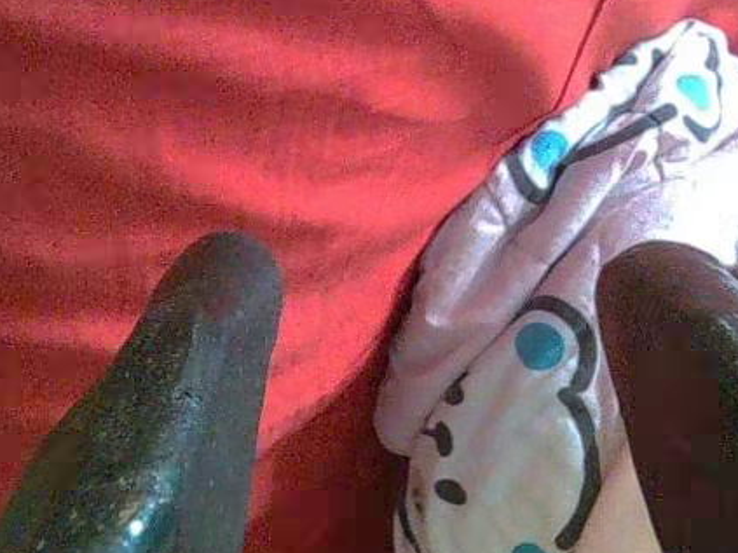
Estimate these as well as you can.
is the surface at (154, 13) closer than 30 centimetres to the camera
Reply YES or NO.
YES

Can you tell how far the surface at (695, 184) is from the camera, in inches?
15.2 inches

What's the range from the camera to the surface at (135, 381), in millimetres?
69 millimetres

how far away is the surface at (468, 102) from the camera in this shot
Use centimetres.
23.6 centimetres

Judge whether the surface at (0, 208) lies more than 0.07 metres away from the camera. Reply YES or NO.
YES

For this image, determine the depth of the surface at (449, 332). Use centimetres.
41.0 centimetres

